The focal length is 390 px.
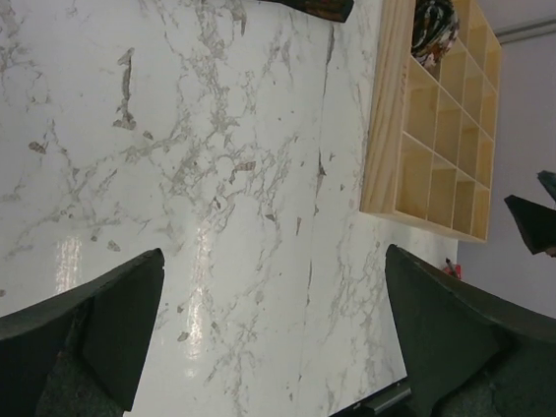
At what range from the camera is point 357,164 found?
52.8 centimetres

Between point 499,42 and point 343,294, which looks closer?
point 343,294

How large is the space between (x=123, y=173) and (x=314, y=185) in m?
0.234

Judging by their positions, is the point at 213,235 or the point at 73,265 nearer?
the point at 73,265

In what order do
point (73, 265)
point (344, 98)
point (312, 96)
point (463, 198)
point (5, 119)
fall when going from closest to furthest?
point (5, 119)
point (73, 265)
point (312, 96)
point (344, 98)
point (463, 198)

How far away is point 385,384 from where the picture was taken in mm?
617

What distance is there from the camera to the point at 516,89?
837mm

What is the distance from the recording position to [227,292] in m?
0.371

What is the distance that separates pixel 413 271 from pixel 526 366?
54mm

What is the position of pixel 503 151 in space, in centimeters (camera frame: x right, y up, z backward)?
(49.5, 12.4, -84.1)

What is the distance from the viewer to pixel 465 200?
0.742m

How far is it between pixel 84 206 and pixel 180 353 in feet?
0.500

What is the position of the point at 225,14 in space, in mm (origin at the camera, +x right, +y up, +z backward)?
(-48, 180, -355)

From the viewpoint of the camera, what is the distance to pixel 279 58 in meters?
0.409

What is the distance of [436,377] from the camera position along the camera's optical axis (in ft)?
0.333

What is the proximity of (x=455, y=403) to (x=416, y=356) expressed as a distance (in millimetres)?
24

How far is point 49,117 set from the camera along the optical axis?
0.828ft

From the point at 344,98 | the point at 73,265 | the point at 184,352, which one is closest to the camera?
the point at 73,265

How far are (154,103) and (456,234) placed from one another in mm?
602

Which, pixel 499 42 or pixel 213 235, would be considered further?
pixel 499 42

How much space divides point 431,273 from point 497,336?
38 millimetres

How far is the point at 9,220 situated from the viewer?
23.8 cm

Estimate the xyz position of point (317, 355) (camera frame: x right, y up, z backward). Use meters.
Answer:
(0.049, -0.183, -0.479)
